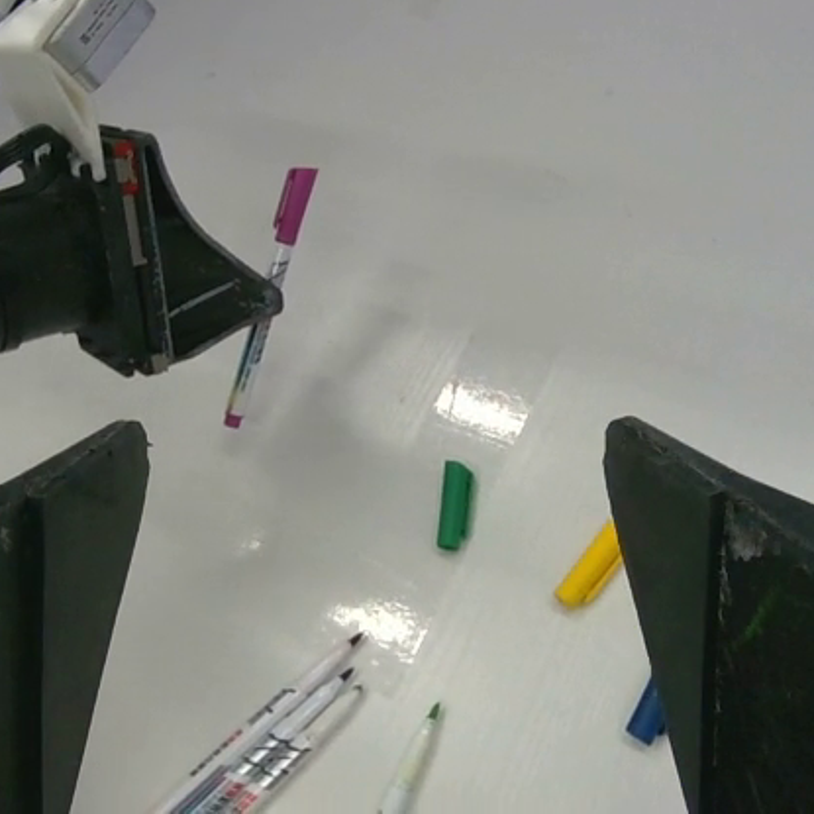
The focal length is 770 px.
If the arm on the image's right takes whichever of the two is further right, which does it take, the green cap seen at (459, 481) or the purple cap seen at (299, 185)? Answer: the green cap
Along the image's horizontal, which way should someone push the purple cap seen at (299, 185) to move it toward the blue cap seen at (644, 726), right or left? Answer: right
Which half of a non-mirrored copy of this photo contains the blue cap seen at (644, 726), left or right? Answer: right
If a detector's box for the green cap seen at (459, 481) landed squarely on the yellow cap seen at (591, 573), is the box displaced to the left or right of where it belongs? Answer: right
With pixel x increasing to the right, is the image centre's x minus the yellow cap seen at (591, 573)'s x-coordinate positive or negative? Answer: negative
